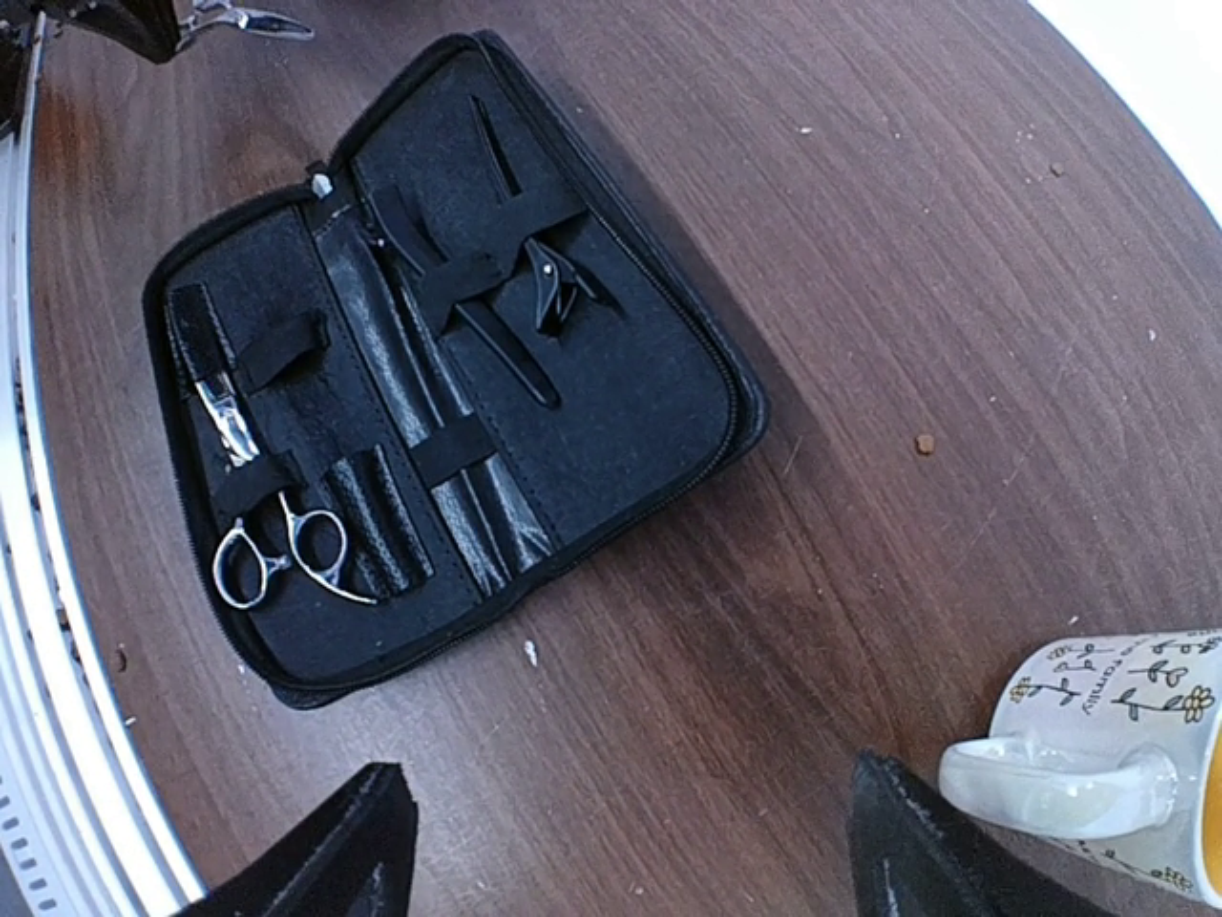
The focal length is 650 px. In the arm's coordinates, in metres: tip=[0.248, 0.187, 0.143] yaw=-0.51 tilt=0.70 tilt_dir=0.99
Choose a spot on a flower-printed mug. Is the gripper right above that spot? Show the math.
Flower-printed mug: pixel (1096, 763)
Going straight down, the gripper lands at: (608, 713)
Offset right in the image: about 0.141 m
Offset up in the image: about -0.023 m
Image right, in the arm's axes = (cos(yaw), sin(yaw)) = (cos(-0.51), sin(-0.51)) = (0.873, -0.488)
Image up, in the arm's axes = (-sin(yaw), cos(yaw)) = (0.488, 0.873)
Move = offset right * image right + offset up * image up = 0.141 * (0.873, -0.488) + (-0.023) * (0.488, 0.873) = (0.112, -0.089) m
Target = tip + move = (0.248, 0.187) + (0.112, -0.089) = (0.360, 0.098) m
Distance to move = sqrt(0.112^2 + (-0.089)^2) = 0.143 m
Lined up (within 0.02 m)? 0.143 >= 0.02, so no
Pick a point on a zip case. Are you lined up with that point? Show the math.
Zip case: pixel (440, 371)
Going straight down, the gripper lands at: (608, 713)
Offset right in the image: about -0.064 m
Offset up in the image: about 0.125 m
Image right, in the arm's axes = (cos(yaw), sin(yaw)) = (cos(-0.51), sin(-0.51)) = (0.873, -0.488)
Image up, in the arm's axes = (-sin(yaw), cos(yaw)) = (0.488, 0.873)
Move = offset right * image right + offset up * image up = -0.064 * (0.873, -0.488) + 0.125 * (0.488, 0.873) = (0.005, 0.140) m
Target = tip + move = (0.248, 0.187) + (0.005, 0.140) = (0.253, 0.327) m
Distance to move = sqrt(0.005^2 + 0.140^2) = 0.140 m
Lined up (within 0.02 m)? 0.140 >= 0.02, so no
